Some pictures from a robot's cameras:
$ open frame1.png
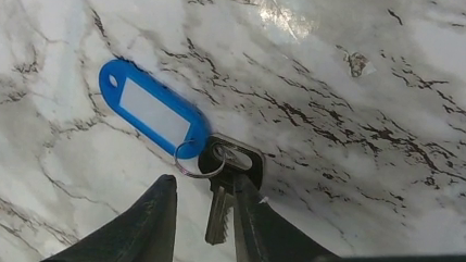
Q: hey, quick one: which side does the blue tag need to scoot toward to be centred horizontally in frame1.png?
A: right
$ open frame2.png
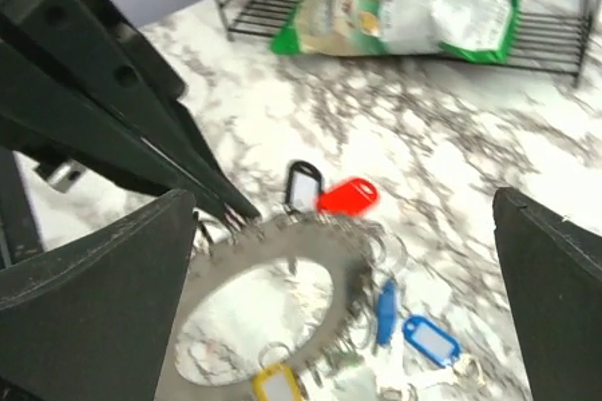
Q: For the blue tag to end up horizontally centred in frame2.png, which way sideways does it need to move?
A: left
